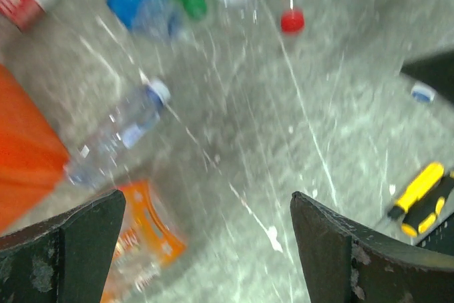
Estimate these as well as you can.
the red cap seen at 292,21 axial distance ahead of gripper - 31.9 centimetres
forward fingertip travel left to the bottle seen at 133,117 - 20.0 centimetres
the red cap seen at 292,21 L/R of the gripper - right
